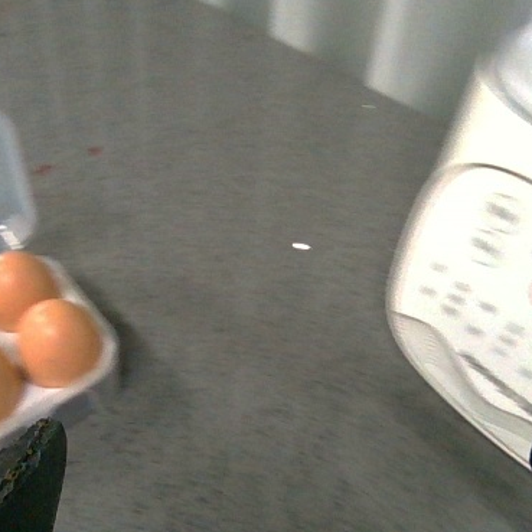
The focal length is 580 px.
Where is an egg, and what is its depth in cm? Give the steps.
Pixel: (59, 339)
Opposite edges: (38, 303), (76, 377)
Apparent size = sqrt((76 - 38)^2 + (377 - 303)^2) = 83 px
Physical size ≈ 4.2 cm
Distance = focal length * physical size / apparent size = 580 * 4.2 / 83 = 29.3 cm
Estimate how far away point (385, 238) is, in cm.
42.6
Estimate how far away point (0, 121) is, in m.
0.276
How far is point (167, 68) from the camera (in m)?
0.604
